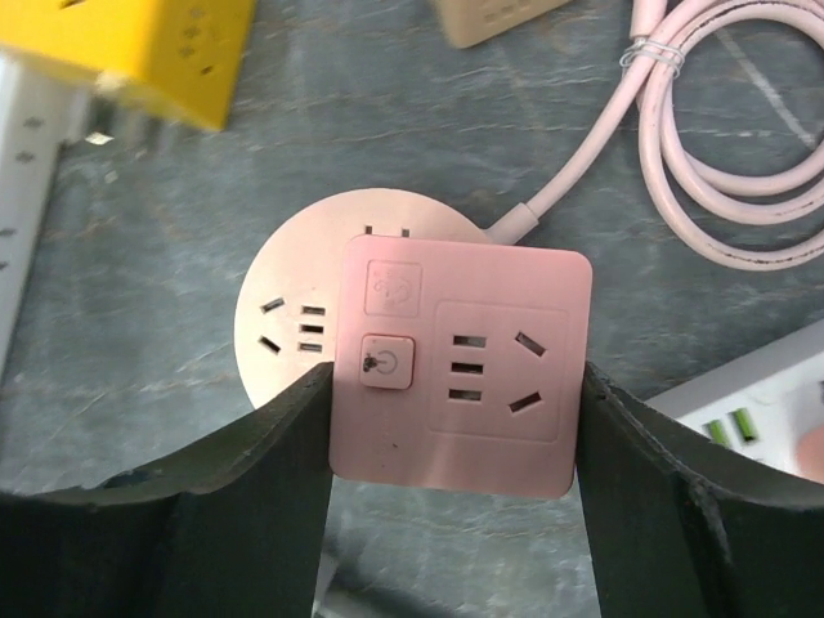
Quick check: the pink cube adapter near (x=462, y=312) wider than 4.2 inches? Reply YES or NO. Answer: NO
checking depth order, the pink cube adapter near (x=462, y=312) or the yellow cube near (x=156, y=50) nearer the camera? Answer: the pink cube adapter
